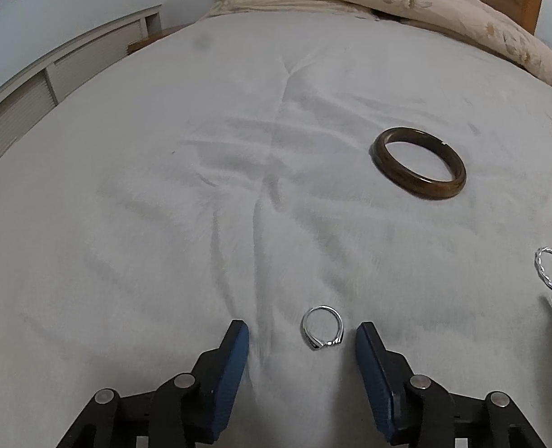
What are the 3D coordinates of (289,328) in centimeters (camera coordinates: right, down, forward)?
(0.6, 4.5, 11.5)

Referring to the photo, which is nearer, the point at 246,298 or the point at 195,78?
the point at 246,298

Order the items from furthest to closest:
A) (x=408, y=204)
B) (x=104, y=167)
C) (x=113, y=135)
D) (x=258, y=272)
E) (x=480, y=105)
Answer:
1. (x=480, y=105)
2. (x=113, y=135)
3. (x=104, y=167)
4. (x=408, y=204)
5. (x=258, y=272)

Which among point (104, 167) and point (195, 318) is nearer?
point (195, 318)

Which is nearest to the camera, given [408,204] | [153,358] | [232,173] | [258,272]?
[153,358]

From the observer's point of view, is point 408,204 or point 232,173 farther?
point 232,173

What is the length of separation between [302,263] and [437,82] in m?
0.379

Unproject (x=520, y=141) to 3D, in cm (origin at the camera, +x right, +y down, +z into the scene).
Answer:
(29.1, -11.5, 23.1)

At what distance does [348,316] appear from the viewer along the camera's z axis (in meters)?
0.117

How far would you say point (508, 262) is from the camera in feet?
0.416

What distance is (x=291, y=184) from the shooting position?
0.175m

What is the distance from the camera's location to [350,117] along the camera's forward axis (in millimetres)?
233

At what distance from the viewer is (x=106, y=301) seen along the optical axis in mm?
128

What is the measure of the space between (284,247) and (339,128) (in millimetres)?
129

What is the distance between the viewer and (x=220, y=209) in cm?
16.5

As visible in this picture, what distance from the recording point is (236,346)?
9.7 cm

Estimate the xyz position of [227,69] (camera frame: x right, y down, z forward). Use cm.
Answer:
(-7.3, -22.4, 35.2)

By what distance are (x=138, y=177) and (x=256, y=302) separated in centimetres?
14.0

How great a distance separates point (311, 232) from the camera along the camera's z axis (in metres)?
0.149

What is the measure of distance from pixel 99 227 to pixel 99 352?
8.9 cm

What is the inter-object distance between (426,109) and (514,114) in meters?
0.214

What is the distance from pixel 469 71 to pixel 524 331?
0.590 m

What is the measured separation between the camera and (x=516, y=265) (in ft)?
0.411
